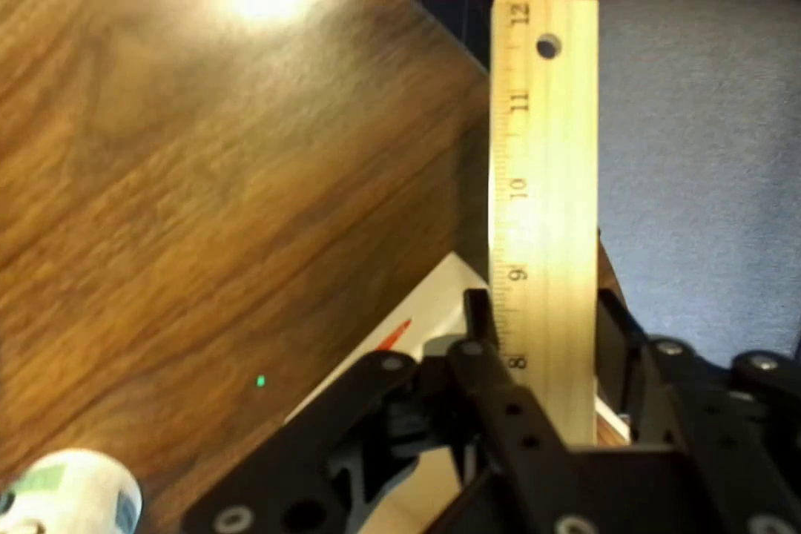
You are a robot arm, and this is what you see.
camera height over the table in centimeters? 28.2 centimeters
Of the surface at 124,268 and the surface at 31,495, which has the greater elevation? the surface at 31,495
